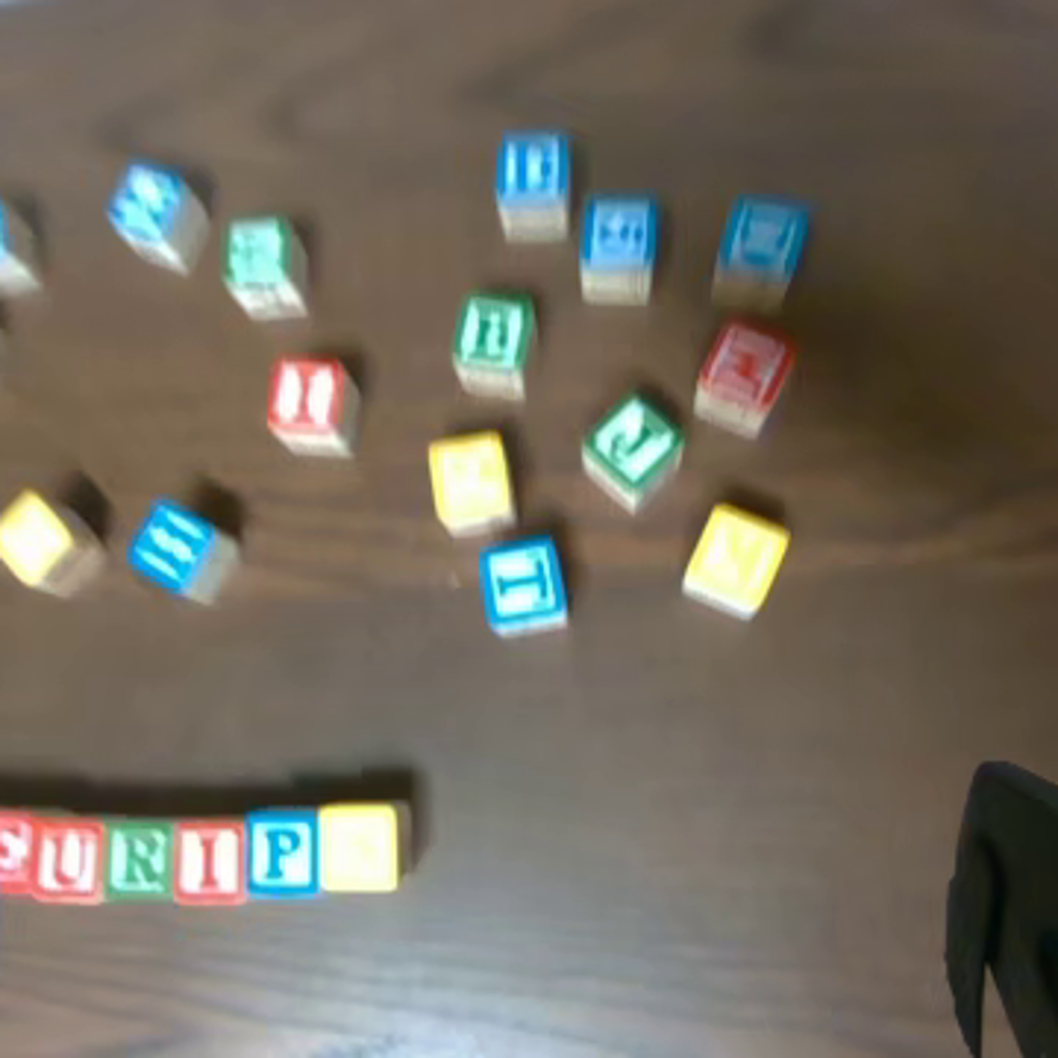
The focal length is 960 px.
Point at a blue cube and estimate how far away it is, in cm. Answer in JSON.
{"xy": [524, 589], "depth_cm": 37.4}
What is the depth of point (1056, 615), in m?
0.364
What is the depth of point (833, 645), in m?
0.377
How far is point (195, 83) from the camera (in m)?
0.497
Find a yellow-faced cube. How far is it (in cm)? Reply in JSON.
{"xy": [471, 486], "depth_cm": 38.9}
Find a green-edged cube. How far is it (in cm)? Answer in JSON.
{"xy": [636, 442], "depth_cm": 38.0}
